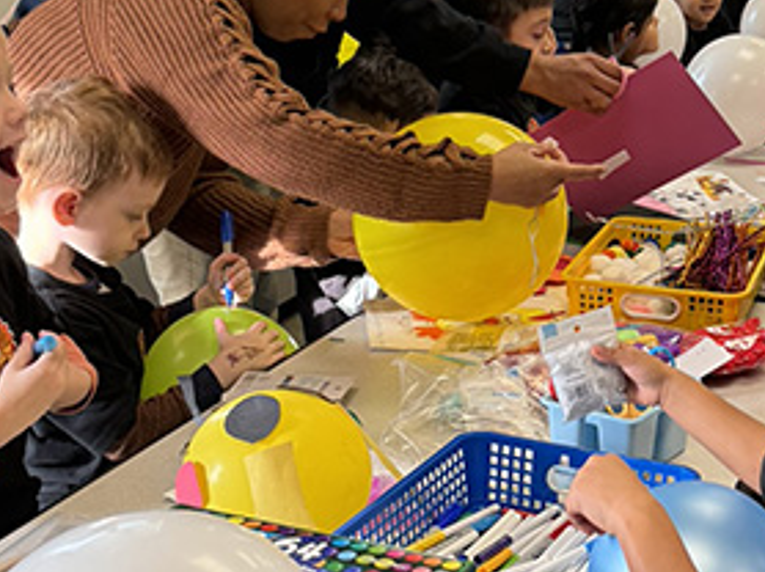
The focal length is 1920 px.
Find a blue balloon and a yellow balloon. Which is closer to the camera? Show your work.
Blue balloon: at (716, 556), depth ≈ 141.5 cm
Yellow balloon: at (466, 243), depth ≈ 208.7 cm
Comparison: 141.5 < 208.7
Closer: blue balloon
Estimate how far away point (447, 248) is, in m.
2.09
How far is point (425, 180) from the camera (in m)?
1.96
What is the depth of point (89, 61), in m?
1.94
